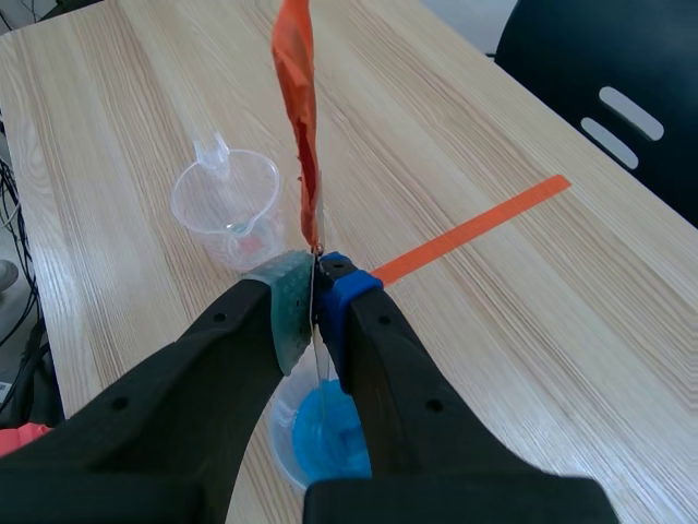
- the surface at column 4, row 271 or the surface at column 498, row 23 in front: surface at column 498, row 23
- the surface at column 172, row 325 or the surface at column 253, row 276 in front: surface at column 253, row 276
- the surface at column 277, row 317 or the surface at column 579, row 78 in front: surface at column 277, row 317
